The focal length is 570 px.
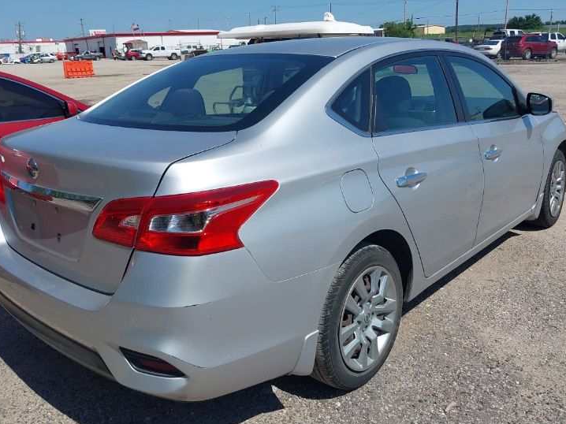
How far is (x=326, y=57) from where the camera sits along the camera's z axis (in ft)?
9.57

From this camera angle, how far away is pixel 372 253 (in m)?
2.69

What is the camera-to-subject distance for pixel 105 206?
2171mm

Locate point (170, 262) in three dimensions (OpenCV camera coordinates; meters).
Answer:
(-0.41, 0.18, 2.06)

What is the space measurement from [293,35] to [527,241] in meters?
3.22

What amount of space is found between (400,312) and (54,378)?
1853 mm

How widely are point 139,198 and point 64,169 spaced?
1.51 feet

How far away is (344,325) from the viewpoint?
2.67 metres

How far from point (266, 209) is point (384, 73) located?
130 centimetres

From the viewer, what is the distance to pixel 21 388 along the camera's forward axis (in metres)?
2.93

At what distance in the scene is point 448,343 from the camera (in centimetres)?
328

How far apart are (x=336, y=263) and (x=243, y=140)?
0.66 metres

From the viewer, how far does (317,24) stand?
5.93 m

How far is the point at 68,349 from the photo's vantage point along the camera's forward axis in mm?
2430

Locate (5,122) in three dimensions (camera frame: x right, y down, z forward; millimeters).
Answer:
(-2282, -736, 4669)

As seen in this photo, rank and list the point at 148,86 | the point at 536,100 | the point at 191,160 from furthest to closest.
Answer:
the point at 536,100
the point at 148,86
the point at 191,160

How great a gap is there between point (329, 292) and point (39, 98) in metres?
3.74

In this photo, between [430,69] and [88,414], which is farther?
[430,69]

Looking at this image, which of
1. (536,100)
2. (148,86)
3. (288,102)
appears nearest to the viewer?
(288,102)

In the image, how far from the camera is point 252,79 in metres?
3.06

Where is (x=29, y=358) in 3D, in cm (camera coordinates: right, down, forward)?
(-141, 82, 319)

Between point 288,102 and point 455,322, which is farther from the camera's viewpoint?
point 455,322

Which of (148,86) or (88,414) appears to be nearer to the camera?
(88,414)
